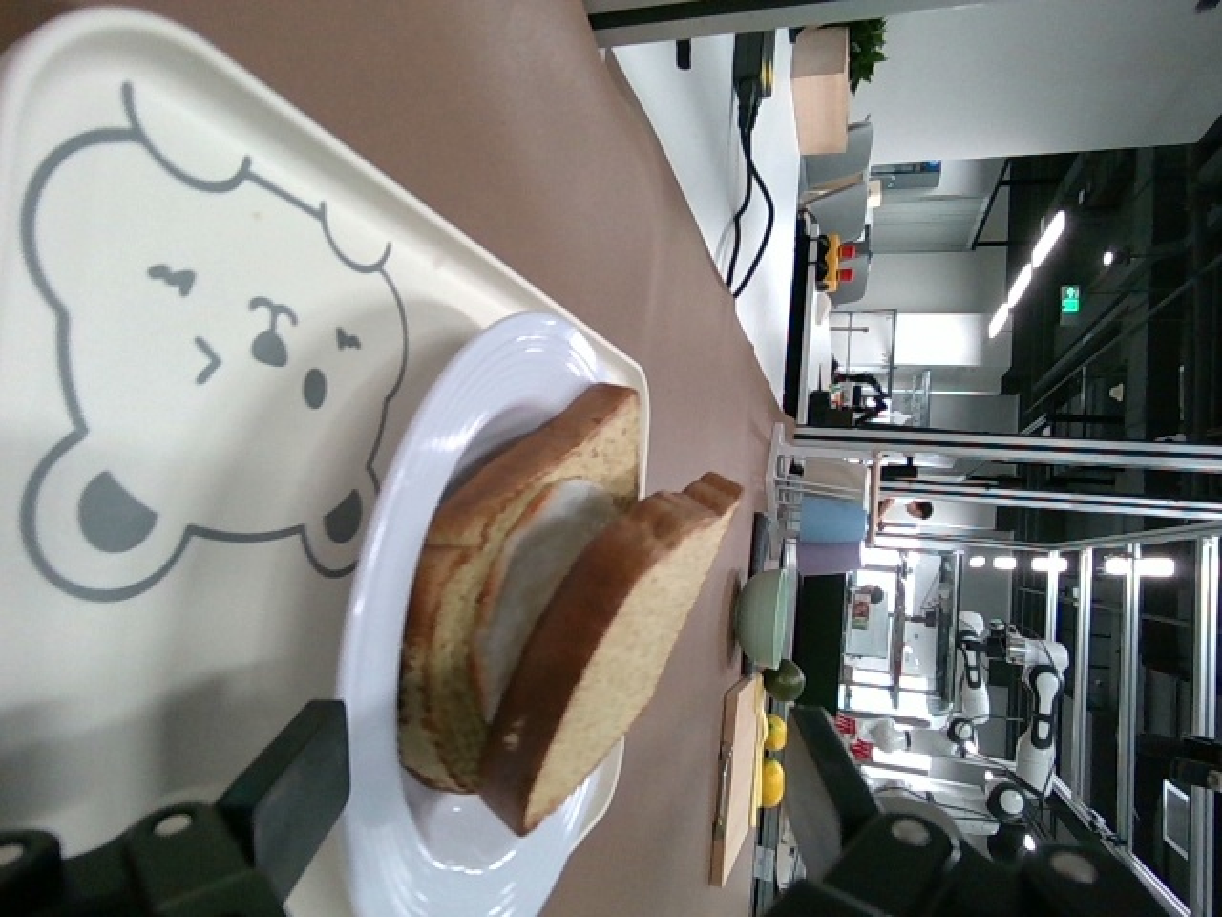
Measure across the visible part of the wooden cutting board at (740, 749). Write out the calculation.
True span ~ 25.2 cm
Endpoints: (729, 871), (747, 677)
Span in the image = sqrt((747 - 729)**2 + (871 - 677)**2) = 195 px
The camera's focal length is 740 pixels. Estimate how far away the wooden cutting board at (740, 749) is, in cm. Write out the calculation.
Depth = focal length * true span / span in the image = 740 * 25.2 / 195 = 95.6 cm
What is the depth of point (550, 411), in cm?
27.8
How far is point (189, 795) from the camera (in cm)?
16.4
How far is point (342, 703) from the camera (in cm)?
14.6
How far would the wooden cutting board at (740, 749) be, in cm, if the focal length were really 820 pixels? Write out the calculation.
Depth = focal length * true span / span in the image = 820 * 25.2 / 195 = 106.0 cm
